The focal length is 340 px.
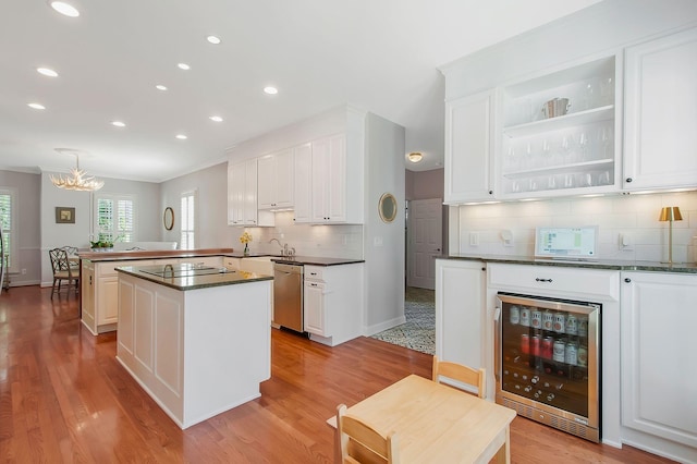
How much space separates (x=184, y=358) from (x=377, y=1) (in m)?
2.71

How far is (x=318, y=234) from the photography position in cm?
490

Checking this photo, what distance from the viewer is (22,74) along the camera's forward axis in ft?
10.7

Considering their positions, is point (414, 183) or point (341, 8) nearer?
point (341, 8)

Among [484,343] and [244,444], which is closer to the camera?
[244,444]

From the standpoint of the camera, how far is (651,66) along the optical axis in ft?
6.94

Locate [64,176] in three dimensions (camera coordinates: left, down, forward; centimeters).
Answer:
(683, -132, 807)

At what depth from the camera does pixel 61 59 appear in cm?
300

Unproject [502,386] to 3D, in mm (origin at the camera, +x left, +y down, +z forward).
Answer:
(-1130, 1130, 2457)

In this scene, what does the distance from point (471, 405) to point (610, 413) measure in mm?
1478

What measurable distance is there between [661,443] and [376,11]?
3.25 meters

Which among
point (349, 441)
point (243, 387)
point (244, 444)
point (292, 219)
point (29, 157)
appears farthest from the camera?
point (29, 157)

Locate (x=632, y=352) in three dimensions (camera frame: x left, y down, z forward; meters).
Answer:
(-1.70, 0.72, 2.01)

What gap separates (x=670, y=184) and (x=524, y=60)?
53.5 inches

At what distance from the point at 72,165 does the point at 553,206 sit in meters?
9.48

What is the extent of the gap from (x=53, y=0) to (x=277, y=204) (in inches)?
123

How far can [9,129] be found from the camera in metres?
5.05

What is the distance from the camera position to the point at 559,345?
88.0 inches

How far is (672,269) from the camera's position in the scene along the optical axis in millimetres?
1870

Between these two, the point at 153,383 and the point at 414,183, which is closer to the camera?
the point at 153,383

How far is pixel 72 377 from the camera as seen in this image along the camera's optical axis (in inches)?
117

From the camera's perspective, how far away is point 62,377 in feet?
9.75

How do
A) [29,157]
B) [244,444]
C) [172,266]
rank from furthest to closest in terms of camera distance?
[29,157] → [172,266] → [244,444]
